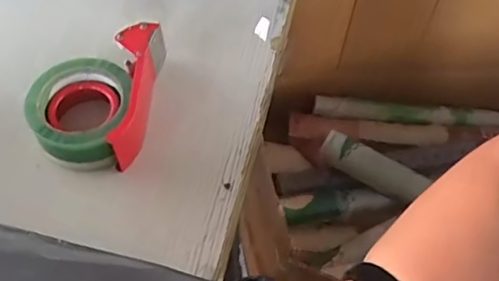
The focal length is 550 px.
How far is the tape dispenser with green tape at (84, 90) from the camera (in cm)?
56.1
